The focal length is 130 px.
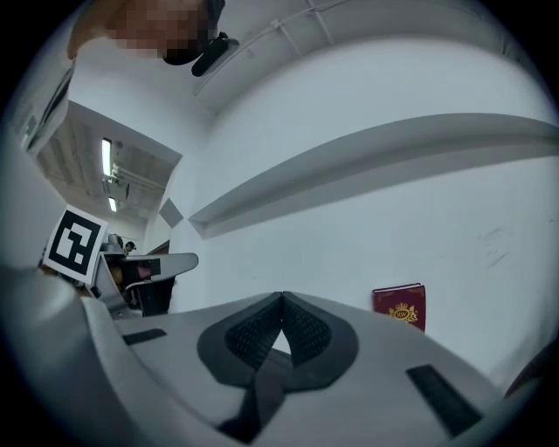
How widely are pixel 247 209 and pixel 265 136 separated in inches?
16.86

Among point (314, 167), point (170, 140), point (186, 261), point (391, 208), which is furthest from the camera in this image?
point (170, 140)

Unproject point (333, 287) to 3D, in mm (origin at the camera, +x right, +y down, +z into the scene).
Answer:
(193, 230, 443)

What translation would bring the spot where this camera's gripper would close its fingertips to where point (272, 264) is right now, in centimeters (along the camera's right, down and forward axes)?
(-3.5, 13.4, 50.1)

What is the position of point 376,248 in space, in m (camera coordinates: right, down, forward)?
(0.329, 0.080, 0.396)

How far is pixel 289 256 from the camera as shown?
57.1cm

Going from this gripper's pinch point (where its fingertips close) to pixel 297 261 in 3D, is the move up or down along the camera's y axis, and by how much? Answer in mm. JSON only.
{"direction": "down", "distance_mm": 100}

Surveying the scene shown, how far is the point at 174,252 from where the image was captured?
0.923m

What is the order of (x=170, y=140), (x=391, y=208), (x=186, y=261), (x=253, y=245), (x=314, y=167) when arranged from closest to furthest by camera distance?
(x=186, y=261), (x=391, y=208), (x=314, y=167), (x=253, y=245), (x=170, y=140)

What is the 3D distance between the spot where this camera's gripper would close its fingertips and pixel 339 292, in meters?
0.433

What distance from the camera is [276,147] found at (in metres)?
0.535

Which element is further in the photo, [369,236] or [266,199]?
[266,199]

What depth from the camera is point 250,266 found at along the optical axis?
67.7 centimetres

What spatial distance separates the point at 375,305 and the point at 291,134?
722 mm

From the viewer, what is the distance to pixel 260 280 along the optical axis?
0.621 meters

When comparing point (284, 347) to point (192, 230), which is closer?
point (284, 347)

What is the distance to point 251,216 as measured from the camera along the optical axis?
2.480ft

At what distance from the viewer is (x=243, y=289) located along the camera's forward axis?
669 millimetres

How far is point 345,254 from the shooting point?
1.476 feet

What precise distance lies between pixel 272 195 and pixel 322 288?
1.672 ft

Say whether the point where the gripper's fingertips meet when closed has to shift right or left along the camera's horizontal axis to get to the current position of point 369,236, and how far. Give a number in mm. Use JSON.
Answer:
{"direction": "right", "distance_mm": 323}

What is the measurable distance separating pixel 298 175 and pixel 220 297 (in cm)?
86.4

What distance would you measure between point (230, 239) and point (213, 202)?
255 millimetres

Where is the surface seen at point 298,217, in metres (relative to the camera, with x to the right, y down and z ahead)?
(0.078, -0.034, 0.591)

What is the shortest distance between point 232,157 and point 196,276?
2.962ft

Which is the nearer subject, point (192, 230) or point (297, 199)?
point (297, 199)

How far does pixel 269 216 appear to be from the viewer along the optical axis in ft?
2.241
